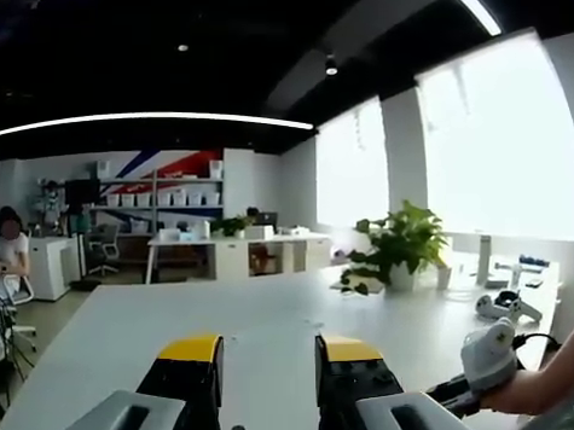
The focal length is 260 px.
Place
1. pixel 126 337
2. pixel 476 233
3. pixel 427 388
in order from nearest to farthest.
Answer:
pixel 427 388
pixel 126 337
pixel 476 233

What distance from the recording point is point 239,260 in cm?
290.2

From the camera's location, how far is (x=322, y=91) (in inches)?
157.04

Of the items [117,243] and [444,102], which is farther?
[117,243]

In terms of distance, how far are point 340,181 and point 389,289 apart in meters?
3.280

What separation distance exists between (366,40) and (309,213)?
305.4 centimetres

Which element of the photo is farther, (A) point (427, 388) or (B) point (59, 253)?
(B) point (59, 253)

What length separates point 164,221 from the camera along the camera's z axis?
4250 millimetres

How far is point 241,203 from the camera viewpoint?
4.857 metres

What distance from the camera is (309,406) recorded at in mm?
317

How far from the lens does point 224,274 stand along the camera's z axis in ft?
9.348

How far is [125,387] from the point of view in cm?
30.1

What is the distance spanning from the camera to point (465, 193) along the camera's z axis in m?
2.237

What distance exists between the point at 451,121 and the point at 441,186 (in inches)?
30.64

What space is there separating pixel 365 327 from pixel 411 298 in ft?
0.964

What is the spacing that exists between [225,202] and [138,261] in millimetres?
1977

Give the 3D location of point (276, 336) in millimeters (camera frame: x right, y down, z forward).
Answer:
(-22, 297, 574)

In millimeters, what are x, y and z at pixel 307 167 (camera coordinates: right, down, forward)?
(396, -901, 4758)

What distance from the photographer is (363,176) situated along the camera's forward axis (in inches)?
142.07

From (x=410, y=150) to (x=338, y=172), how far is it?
54.97 inches

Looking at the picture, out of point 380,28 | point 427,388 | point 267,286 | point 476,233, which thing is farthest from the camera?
point 380,28

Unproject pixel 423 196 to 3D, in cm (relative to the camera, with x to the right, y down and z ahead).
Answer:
(162.6, -22.9, 271.0)

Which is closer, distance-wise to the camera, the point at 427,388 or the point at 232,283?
the point at 427,388
